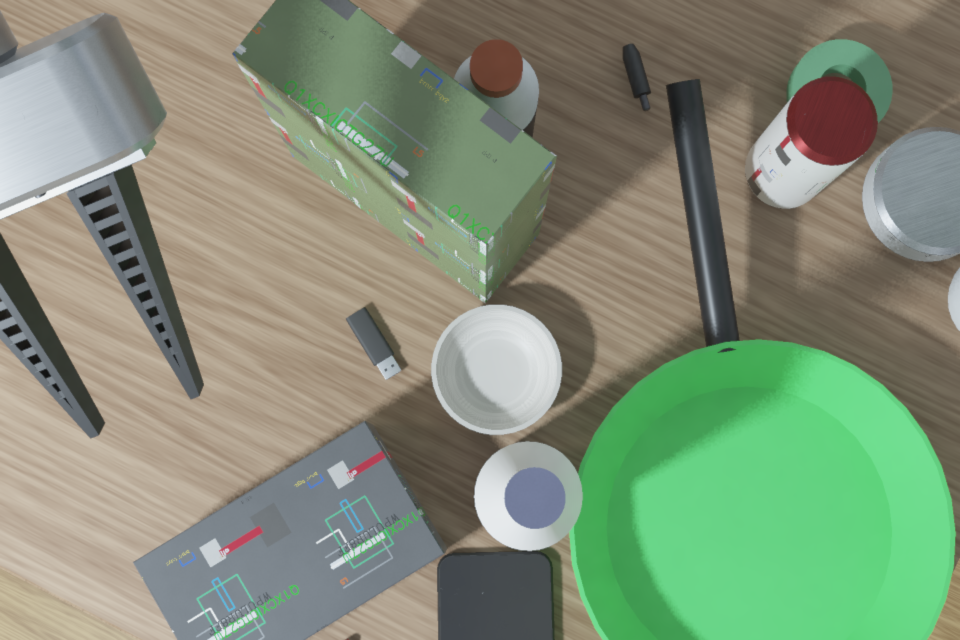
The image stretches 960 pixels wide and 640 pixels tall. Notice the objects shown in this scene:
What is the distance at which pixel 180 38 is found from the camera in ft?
3.04

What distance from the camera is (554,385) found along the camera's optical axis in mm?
876

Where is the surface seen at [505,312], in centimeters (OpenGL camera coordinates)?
(1.7, 0.5, -88.4)

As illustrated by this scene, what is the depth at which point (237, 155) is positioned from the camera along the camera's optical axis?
918 mm

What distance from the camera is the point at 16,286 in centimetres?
58.8

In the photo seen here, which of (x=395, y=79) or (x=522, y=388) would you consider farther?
(x=522, y=388)

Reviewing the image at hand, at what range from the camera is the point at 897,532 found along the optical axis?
0.88m

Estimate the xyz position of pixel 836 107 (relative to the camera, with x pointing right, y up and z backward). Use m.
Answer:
(0.206, 0.123, -0.784)

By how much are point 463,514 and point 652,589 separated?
0.432 feet

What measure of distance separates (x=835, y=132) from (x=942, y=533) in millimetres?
264

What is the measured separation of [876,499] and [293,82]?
18.45 inches

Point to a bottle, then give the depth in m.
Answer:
(528,496), 0.662 m

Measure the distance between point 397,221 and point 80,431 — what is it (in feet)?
0.85

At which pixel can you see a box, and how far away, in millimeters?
(399,137), 691 millimeters

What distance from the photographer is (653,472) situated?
0.89m

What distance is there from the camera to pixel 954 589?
1.57 meters

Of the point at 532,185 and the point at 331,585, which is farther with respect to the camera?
the point at 331,585

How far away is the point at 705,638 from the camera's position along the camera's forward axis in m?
0.88

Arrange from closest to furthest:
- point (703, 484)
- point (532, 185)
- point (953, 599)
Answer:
point (532, 185), point (703, 484), point (953, 599)
